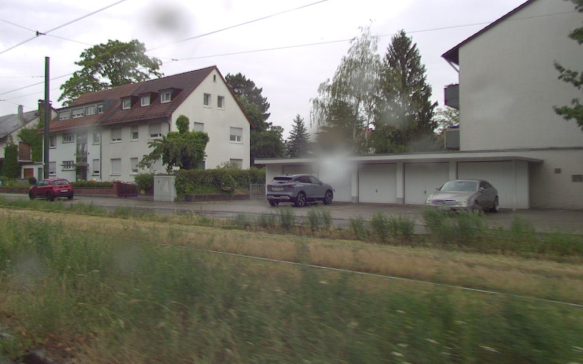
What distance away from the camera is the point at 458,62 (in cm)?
2924

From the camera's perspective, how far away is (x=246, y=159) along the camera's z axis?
43778 millimetres

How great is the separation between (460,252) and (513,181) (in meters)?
14.1

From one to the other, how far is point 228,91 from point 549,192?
27704mm

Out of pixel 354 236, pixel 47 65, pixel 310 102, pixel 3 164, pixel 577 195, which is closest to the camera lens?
pixel 354 236

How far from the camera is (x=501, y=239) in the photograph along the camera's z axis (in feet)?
33.2

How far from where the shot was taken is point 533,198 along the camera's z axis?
21823 millimetres

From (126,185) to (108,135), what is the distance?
21.2 ft

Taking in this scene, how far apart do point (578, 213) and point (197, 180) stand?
19.8m

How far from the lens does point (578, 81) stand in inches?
850

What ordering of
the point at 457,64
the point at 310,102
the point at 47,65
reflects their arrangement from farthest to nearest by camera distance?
the point at 310,102 → the point at 47,65 → the point at 457,64

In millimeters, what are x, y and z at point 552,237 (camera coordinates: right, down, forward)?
(5017, 1040, 9651)

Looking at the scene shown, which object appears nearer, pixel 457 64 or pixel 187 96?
pixel 457 64

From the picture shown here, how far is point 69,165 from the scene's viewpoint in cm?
4626

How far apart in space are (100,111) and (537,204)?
38.0m

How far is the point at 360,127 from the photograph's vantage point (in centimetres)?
4771

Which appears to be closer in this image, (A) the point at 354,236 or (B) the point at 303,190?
(A) the point at 354,236

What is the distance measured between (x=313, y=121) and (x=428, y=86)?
47.3 feet

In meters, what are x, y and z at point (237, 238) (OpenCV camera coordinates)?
(-1.35, 1.36, 11.67)

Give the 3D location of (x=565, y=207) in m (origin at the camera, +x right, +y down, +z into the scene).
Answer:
(11.53, 1.01, 21.09)

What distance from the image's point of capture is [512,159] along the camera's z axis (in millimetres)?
22082

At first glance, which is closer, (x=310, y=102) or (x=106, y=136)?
(x=106, y=136)

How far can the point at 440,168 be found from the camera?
24245 millimetres
